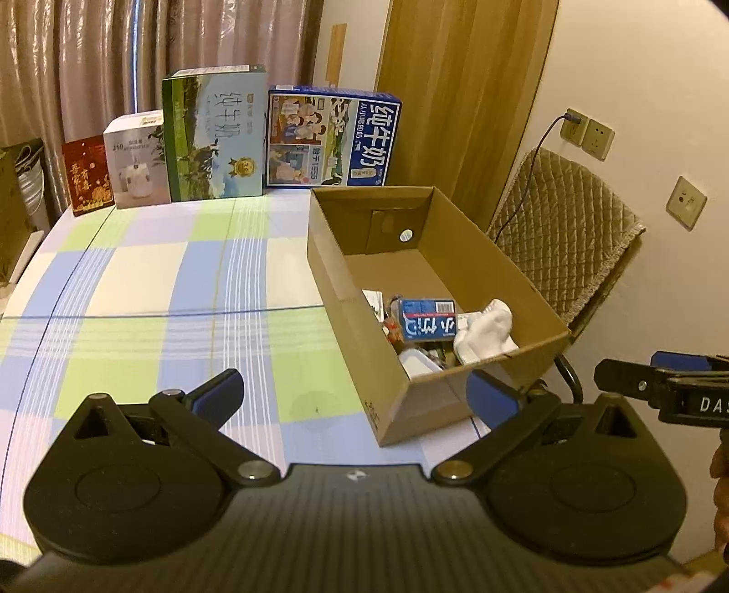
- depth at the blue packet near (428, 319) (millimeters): 406
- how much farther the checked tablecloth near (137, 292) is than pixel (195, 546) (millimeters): 386
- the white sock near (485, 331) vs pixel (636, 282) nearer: white sock near (485, 331)
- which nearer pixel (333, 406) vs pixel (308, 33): pixel (333, 406)
